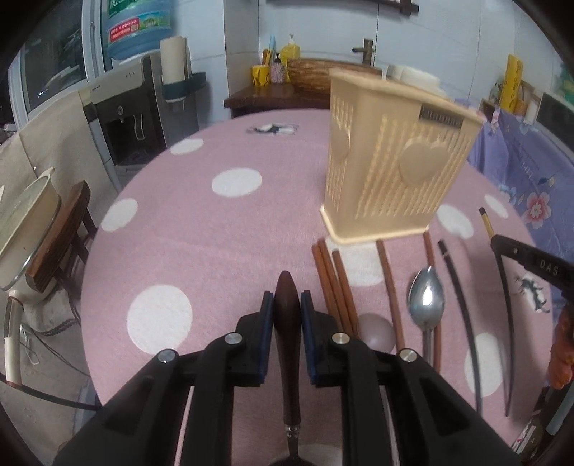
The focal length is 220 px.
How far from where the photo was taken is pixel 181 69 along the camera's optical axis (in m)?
0.467

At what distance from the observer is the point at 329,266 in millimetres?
196

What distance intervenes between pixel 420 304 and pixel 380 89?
16.9 centimetres

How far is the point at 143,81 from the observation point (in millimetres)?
424

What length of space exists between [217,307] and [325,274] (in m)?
0.098

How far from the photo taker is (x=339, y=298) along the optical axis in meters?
0.175

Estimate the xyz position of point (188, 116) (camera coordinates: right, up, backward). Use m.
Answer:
(-0.402, 0.509, -0.724)

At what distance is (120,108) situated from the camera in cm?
49.2

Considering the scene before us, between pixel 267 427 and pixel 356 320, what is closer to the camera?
pixel 267 427

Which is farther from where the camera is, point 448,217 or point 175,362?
point 448,217

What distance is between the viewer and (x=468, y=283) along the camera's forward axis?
18.4 cm

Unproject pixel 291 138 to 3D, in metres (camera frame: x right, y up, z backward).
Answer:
(0.007, 0.195, -0.388)

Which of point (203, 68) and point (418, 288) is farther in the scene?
point (203, 68)

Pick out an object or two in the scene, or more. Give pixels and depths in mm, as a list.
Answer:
- dark wooden-handled utensil (287,322): 109 mm
- beige utensil holder (394,161): 147 mm
- pink dotted tablecloth (215,233): 228 mm
- metal spoon (426,295): 158 mm

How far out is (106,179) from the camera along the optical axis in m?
0.677

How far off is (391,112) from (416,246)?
15.8 cm

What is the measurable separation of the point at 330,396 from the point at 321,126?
0.483 m

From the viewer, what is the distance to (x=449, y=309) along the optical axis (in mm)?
167
